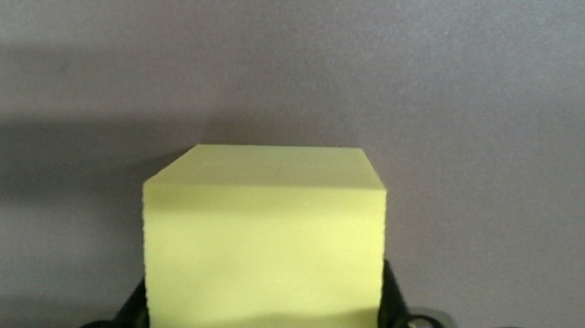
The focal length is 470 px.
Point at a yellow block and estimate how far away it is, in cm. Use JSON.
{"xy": [265, 235], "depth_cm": 11.8}
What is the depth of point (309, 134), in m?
0.179
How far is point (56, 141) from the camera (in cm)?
17.8
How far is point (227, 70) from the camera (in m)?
0.176
